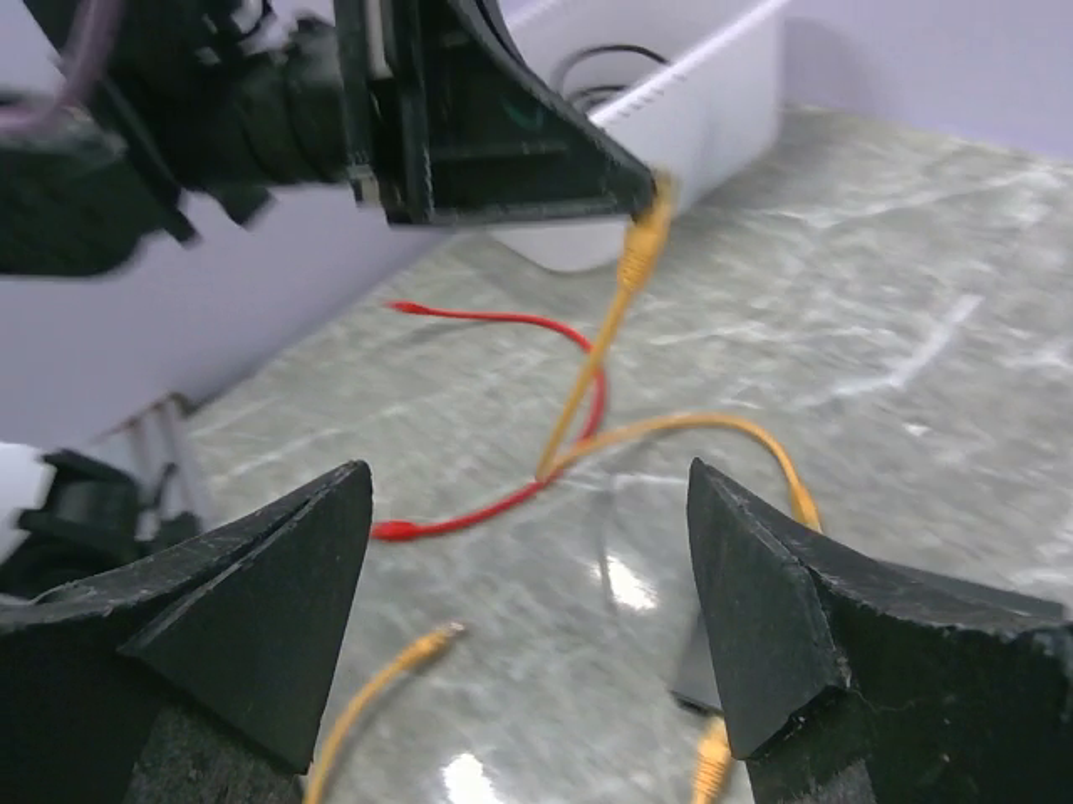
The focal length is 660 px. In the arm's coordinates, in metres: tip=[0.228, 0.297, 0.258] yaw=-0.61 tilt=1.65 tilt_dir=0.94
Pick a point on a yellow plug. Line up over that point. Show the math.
Yellow plug: at (713, 752)
Spot straight below the gripper: (701, 768)
Error right in the picture ≈ 0.006 m
Error up in the picture ≈ 0.005 m
Picture right, in the arm's axes = (cos(yaw), sin(yaw)) = (cos(-0.61), sin(-0.61)) = (0.820, -0.573)
Picture up, in the arm's axes = (-sin(yaw), cos(yaw)) = (0.573, 0.820)
Move = error right × picture right + error up × picture up = 0.006 × (0.820, -0.573) + 0.005 × (0.573, 0.820) = (0.008, 0.001) m
Goal = tip + move = (0.228, 0.297) + (0.008, 0.001) = (0.236, 0.298) m
Distance to move = √(0.008² + 0.001²) = 0.008 m
Lined up to begin with (within 0.02 m)? 0.008 < 0.02, so yes
